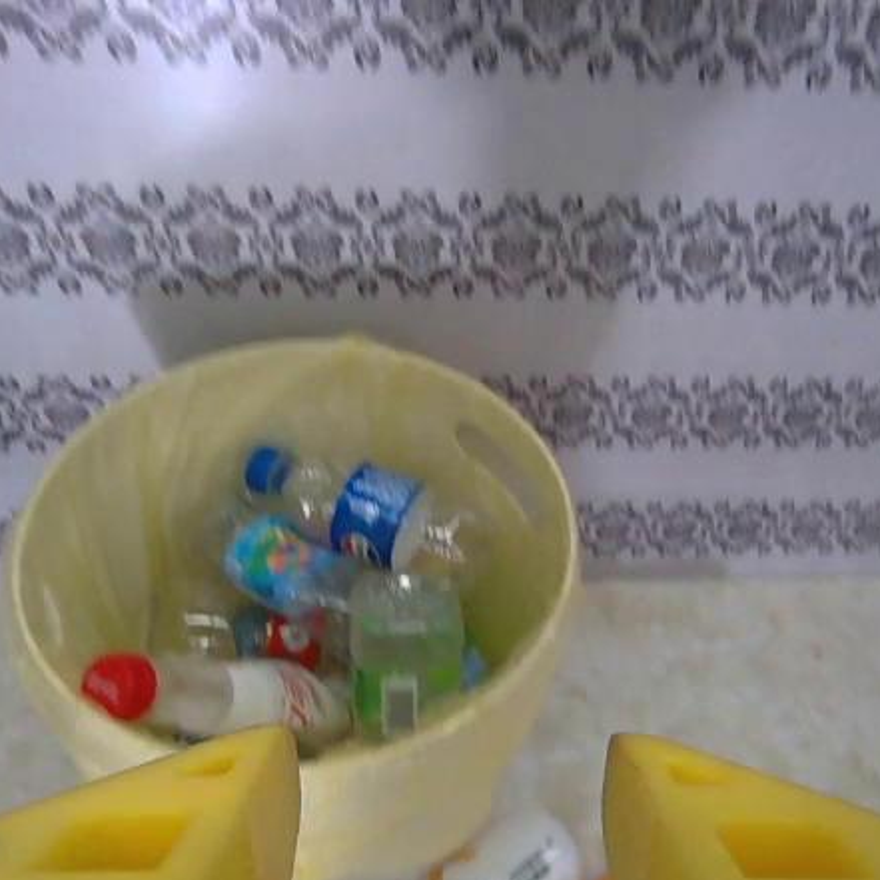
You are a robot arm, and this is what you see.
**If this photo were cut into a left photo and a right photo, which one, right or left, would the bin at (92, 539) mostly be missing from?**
Right

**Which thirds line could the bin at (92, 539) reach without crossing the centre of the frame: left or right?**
Left

